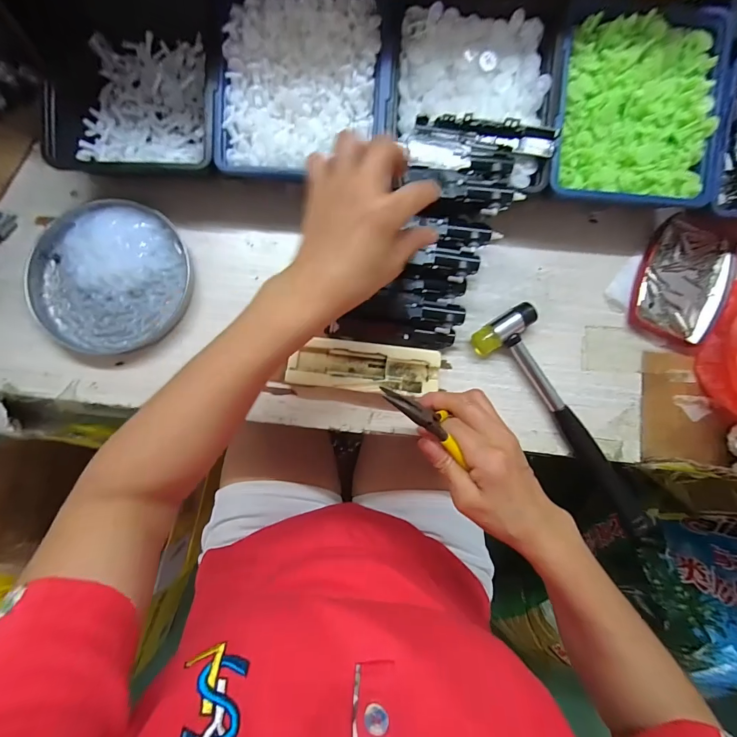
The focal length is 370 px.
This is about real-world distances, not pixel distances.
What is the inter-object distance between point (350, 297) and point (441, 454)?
13.1 centimetres

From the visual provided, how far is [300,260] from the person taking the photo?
0.234 metres

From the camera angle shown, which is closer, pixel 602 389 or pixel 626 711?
pixel 626 711

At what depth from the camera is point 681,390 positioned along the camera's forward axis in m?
0.357

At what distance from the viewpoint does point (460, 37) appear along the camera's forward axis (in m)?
0.323

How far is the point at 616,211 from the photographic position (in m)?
0.366

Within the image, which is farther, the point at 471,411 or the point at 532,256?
the point at 532,256

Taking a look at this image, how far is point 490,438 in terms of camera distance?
0.859 ft

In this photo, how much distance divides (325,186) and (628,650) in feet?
1.261

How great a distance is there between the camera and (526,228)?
0.403m

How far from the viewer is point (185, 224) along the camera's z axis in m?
0.361

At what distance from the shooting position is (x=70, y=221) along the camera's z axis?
13.86 inches

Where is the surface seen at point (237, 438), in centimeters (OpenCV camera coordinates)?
(-17.7, 9.5, 49.9)

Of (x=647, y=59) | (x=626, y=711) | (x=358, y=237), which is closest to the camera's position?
(x=358, y=237)

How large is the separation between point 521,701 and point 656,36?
19.82 inches

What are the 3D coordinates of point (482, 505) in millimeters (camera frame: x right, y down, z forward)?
(77, 92, 249)

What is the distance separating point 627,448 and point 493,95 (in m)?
0.350

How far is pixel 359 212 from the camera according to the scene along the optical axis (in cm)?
22.4

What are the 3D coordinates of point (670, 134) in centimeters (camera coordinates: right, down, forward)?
(26.9, -20.8, 32.8)

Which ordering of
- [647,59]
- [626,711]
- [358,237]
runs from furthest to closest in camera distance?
[647,59] > [626,711] > [358,237]

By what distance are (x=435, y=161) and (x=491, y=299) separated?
13.8cm

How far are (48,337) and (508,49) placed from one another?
19.47 inches

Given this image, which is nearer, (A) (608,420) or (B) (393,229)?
(B) (393,229)
